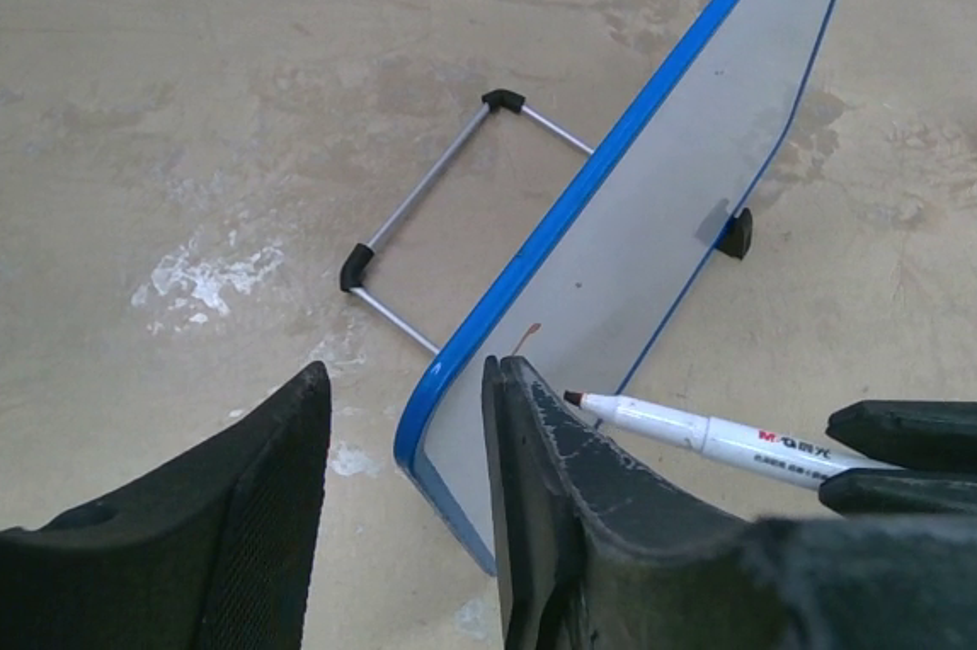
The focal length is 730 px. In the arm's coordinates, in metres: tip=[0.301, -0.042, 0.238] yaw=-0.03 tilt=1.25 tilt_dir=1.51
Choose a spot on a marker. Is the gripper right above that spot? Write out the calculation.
Marker: pixel (775, 455)
Going straight down, the gripper lands at: (417, 378)
Error right in the image ≈ 0.078 m
Error up in the image ≈ -0.016 m
Image right, in the arm's axes = (cos(yaw), sin(yaw)) = (cos(-0.03), sin(-0.03)) = (1.000, -0.030)
Image up, in the arm's axes = (-sin(yaw), cos(yaw)) = (0.030, 1.000)
Move = error right · image right + error up · image up = 0.078 · (1.000, -0.030) + (-0.016) · (0.030, 1.000) = (0.078, -0.018) m
Target = tip + move = (0.301, -0.042) + (0.078, -0.018) = (0.379, -0.060) m
Length of the move = √(0.078² + (-0.018)²) = 0.080 m
Lined up (within 0.02 m)? 0.080 ≥ 0.02, so no
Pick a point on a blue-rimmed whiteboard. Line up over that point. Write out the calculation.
Blue-rimmed whiteboard: pixel (599, 274)
Going straight down, the gripper lands at: (417, 378)
Error right in the image ≈ 0.055 m
Error up in the image ≈ 0.042 m
Image right, in the arm's axes = (cos(yaw), sin(yaw)) = (cos(-0.03), sin(-0.03)) = (1.000, -0.030)
Image up, in the arm's axes = (-sin(yaw), cos(yaw)) = (0.030, 1.000)
Move = error right · image right + error up · image up = 0.055 · (1.000, -0.030) + 0.042 · (0.030, 1.000) = (0.056, 0.040) m
Target = tip + move = (0.301, -0.042) + (0.056, 0.040) = (0.357, -0.002) m
Length of the move = √(0.056² + 0.040²) = 0.069 m
Already lined up (within 0.02 m)? 0.069 ≥ 0.02, so no
